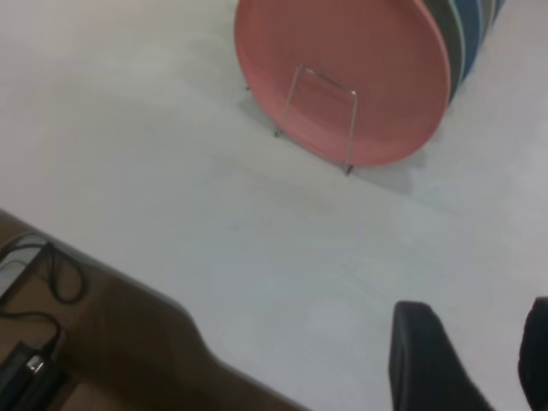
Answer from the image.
(1) Checking: how far is the spot at pixel (360, 149) from my camera right now? Round it.
Solution: 50 cm
(2) In this picture, how far from the camera is the plate at (376, 51)? Round it.
Solution: 43 cm
(3) I'd like the distance from the camera to the spot at pixel (372, 58). Round it.
Solution: 44 cm
